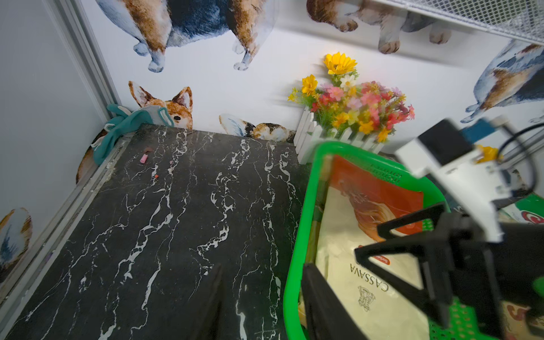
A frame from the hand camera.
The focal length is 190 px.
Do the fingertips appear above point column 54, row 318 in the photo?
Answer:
yes
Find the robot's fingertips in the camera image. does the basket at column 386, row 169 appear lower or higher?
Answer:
higher
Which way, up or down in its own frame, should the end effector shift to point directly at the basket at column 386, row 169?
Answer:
down
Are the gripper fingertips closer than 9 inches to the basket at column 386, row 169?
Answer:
no
